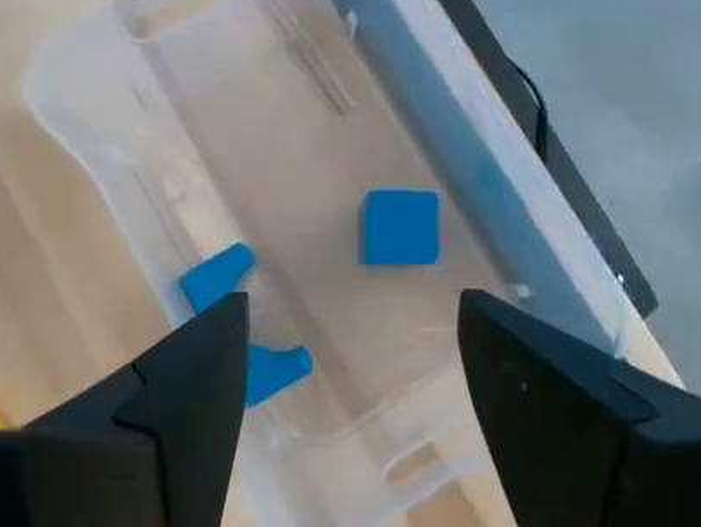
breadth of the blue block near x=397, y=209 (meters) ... 0.031
